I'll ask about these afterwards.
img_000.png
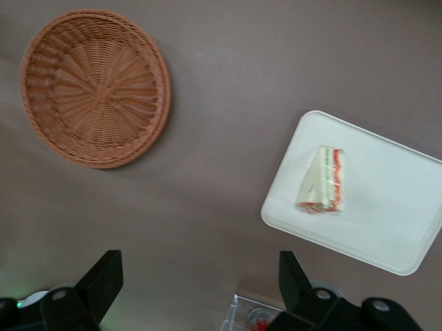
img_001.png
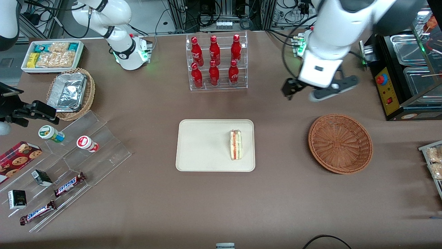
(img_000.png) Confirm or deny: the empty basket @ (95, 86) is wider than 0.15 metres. Yes.
